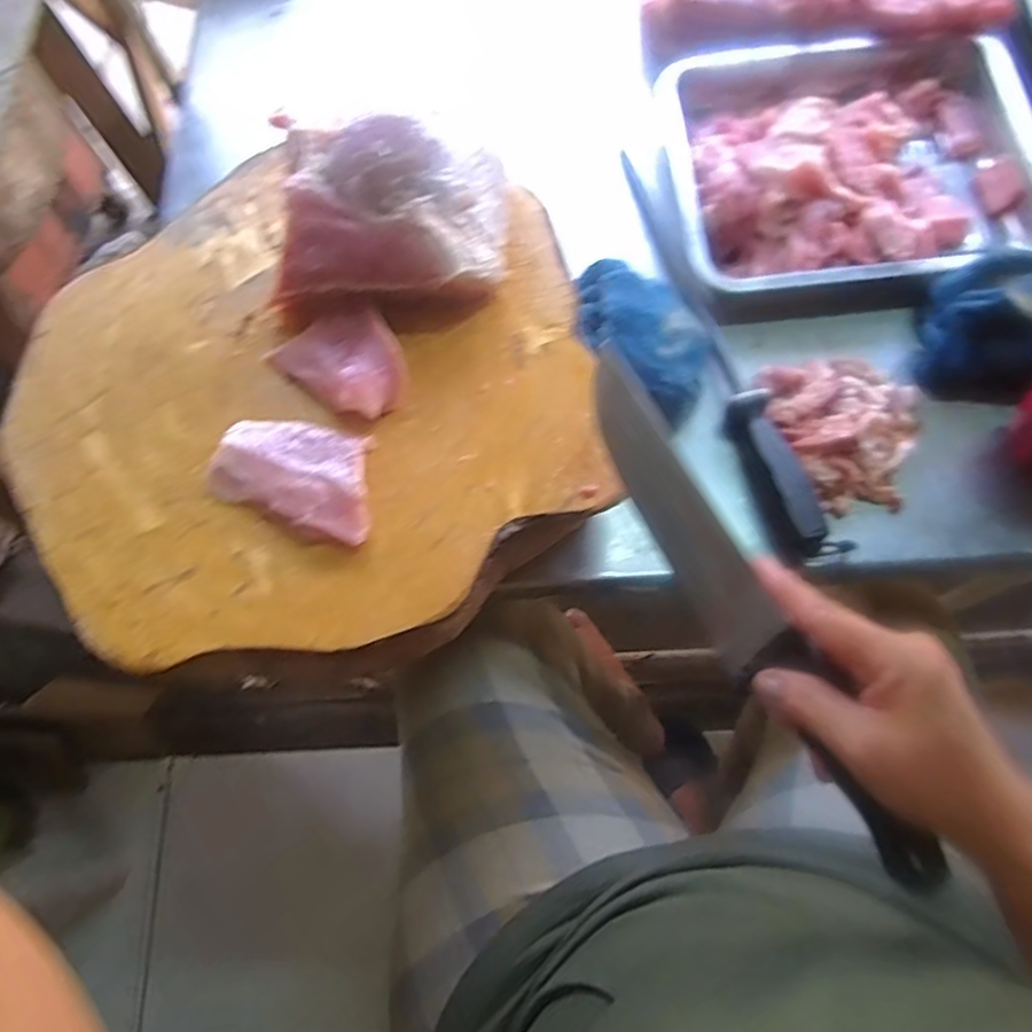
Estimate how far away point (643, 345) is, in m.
0.54
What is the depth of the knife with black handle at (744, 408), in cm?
56.3
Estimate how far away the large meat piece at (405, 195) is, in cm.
47.6
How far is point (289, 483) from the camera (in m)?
0.43
